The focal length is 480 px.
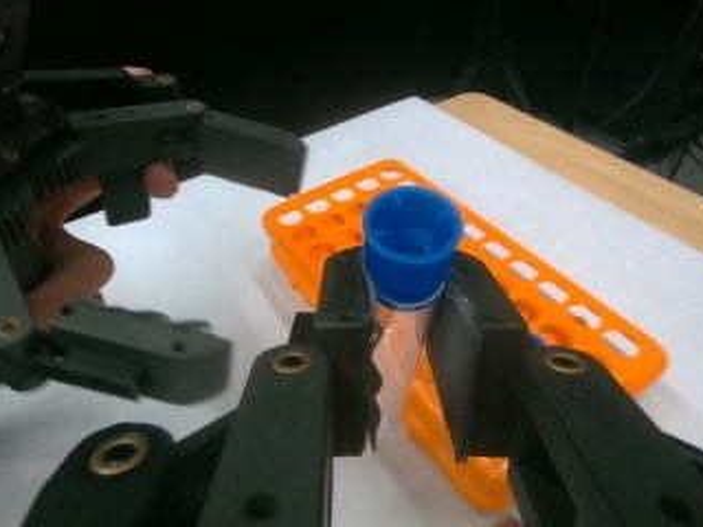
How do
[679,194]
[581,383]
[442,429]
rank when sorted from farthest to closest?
[679,194], [442,429], [581,383]

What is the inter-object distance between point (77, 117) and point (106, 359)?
0.094 metres

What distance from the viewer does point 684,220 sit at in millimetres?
412

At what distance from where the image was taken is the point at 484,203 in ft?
1.369

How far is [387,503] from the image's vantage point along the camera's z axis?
244mm

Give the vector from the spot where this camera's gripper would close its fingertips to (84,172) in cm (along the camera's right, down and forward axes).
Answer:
(-10.1, -3.8, 5.1)

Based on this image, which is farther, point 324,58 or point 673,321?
point 324,58

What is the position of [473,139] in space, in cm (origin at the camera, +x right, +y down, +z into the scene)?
(12.6, -12.9, 49.4)

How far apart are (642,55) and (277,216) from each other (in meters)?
1.361

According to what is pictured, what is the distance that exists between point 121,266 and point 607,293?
14.69 inches

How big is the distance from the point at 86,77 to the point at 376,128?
0.374 metres

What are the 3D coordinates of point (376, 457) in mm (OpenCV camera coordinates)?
(14, 107, 262)

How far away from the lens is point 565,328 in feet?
0.840

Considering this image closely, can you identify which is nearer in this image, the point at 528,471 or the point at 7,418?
the point at 528,471

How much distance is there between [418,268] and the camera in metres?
0.066

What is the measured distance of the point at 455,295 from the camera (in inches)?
3.21

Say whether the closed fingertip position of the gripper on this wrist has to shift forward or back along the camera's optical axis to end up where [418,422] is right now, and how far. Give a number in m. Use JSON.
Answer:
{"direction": "forward", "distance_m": 0.134}

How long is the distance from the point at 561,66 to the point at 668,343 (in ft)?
4.409

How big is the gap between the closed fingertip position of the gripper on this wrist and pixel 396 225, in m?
0.043

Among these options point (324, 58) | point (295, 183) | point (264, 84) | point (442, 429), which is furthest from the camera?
point (324, 58)

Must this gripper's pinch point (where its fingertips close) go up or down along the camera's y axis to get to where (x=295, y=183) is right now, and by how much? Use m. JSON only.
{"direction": "up", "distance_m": 0.039}

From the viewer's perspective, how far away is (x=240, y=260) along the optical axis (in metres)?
0.386

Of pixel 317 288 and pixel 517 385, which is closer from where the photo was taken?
pixel 517 385

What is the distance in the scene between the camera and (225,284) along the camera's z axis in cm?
36.7

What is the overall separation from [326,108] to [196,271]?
102.8 cm

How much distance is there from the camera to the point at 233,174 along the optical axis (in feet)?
0.637

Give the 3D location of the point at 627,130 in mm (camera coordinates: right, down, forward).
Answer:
(844, -407, 1449)
